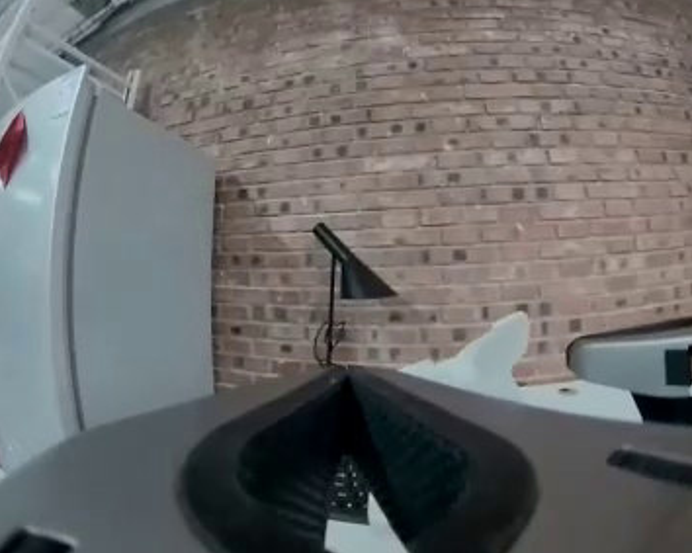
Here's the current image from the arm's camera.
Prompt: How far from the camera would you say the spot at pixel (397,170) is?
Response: 85.1 cm

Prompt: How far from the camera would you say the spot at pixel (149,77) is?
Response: 101.8 cm

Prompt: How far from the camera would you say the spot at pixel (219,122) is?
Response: 95.4 cm

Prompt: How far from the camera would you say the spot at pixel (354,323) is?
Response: 89.4 cm

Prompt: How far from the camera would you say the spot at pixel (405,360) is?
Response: 87.1 cm

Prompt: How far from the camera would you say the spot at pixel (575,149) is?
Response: 74.2 cm

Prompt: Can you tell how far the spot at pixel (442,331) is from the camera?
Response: 84.9 cm

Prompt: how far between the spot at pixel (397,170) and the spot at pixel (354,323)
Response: 48.2 cm

